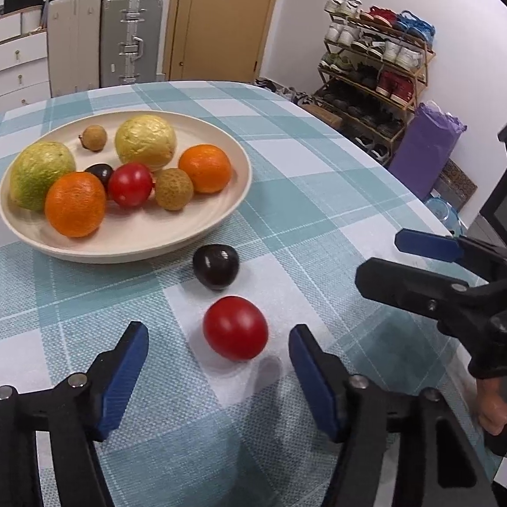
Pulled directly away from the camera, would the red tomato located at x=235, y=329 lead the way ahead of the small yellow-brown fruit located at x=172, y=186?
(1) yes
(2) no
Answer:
(2)
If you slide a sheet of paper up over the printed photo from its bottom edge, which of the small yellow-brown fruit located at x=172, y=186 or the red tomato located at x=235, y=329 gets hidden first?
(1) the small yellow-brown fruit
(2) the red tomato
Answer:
(2)
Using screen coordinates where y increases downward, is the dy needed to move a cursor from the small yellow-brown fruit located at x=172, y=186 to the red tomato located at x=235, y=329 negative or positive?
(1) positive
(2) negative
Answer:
(1)
